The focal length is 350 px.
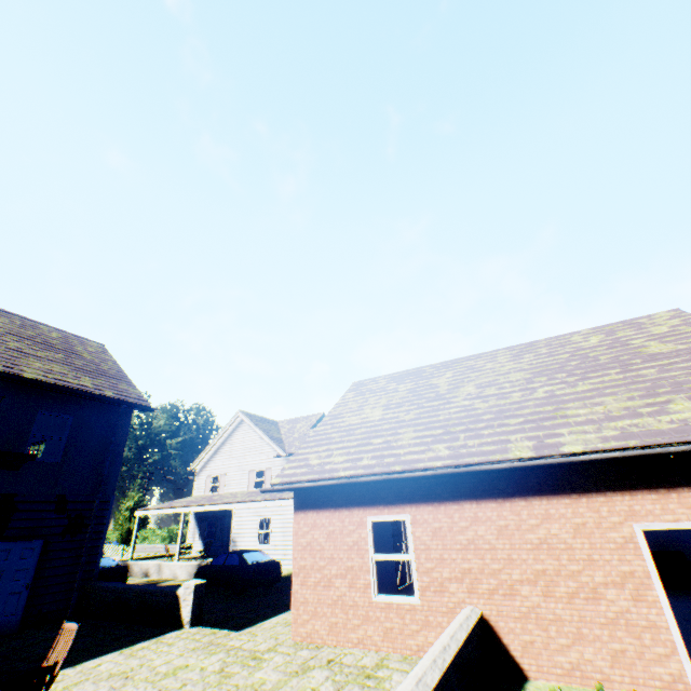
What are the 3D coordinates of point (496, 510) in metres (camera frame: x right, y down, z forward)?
(2.96, 3.24, 6.79)

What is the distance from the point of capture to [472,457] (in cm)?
723

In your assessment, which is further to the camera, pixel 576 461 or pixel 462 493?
pixel 462 493

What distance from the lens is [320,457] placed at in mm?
9656

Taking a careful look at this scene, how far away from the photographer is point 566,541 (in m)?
6.12

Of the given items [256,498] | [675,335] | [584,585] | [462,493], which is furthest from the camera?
[256,498]

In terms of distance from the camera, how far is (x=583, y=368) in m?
9.20

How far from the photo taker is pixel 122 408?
13.6 metres

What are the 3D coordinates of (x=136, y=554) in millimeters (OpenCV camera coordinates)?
(-29554, 29554, 48875)

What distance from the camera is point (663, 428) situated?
240 inches

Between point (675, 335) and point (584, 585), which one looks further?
point (675, 335)

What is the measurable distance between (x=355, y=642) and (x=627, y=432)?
677 cm

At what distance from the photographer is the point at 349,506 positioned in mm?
8234

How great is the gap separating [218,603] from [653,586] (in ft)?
47.7

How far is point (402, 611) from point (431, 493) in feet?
7.59

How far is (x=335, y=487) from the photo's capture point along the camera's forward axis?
8.58 metres

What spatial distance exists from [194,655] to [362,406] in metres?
7.62

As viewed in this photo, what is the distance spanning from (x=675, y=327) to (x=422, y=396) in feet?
23.6

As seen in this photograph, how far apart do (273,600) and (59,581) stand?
7285 millimetres

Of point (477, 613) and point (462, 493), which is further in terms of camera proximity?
point (462, 493)

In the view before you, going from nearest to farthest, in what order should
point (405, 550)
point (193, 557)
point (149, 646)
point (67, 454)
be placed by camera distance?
1. point (149, 646)
2. point (67, 454)
3. point (405, 550)
4. point (193, 557)

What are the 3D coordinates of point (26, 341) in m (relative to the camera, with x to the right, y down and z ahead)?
(-12.62, -0.15, 13.66)

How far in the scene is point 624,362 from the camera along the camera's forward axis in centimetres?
877
